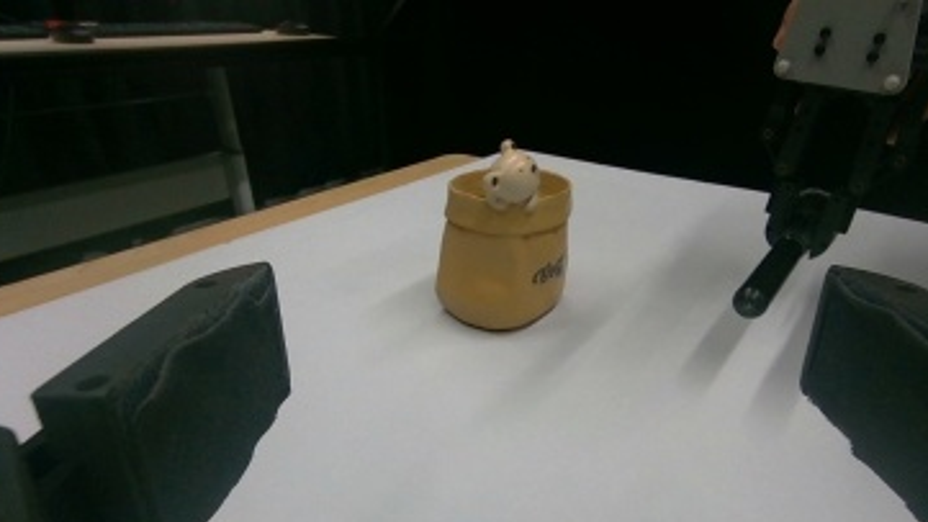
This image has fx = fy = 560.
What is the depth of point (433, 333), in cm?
33.0
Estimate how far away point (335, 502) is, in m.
0.217
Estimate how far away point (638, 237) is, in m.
0.474
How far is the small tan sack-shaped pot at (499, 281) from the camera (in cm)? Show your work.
True span: about 7.3 cm
Edge pixels: (444, 247), (567, 254)
Span in the image = sqrt((567 - 444)^2 + (254 - 247)^2) = 123 px
Depth = focal length * true span / span in the image = 560 * 7.3 / 123 = 33.2 cm
